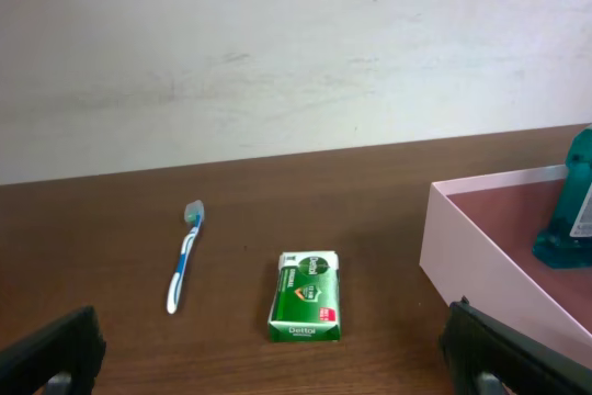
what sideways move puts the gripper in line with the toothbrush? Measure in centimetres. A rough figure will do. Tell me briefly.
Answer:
I'd say 10 cm to the left.
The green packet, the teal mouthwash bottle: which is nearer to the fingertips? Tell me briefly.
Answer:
Closest is the green packet.
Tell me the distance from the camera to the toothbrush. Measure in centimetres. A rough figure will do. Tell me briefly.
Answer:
Its depth is about 46 cm.
